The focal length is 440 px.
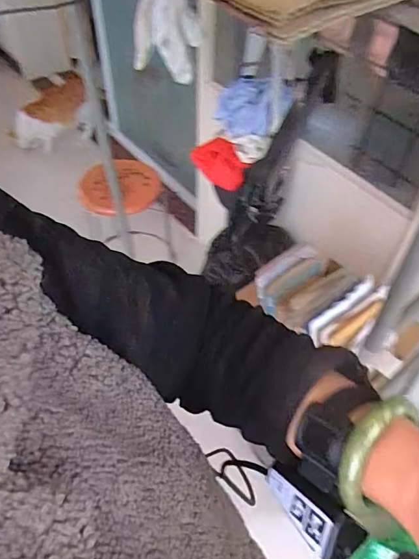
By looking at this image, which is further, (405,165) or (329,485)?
(405,165)

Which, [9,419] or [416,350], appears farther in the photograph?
[416,350]

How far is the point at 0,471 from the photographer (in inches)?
6.25

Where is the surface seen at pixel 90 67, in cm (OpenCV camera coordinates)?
(-55.9, -100.4, 211.3)

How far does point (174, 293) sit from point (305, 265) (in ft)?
2.41

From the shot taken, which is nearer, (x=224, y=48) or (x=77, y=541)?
(x=77, y=541)

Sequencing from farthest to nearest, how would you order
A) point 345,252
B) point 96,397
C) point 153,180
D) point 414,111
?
point 153,180
point 345,252
point 414,111
point 96,397

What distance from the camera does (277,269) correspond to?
39.80 inches

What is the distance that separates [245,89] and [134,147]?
119.1cm

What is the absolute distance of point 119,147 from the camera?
218.1cm

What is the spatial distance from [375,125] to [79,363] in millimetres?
931

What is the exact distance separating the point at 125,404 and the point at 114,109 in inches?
81.18

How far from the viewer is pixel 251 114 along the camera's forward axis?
39.88 inches

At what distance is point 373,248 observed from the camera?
1144mm

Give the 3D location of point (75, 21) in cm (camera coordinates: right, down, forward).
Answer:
(-62.9, -121.4, 210.1)

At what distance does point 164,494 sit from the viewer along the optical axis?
232 mm

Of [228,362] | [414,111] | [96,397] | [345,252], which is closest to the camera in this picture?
[96,397]

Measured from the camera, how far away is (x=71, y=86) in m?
2.26

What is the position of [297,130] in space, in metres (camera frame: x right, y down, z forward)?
(0.225, -0.380, 1.099)

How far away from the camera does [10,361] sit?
17.1 centimetres

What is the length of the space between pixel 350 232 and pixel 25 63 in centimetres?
213.4

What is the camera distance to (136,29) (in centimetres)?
96.3

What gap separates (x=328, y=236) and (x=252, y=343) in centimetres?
98.2
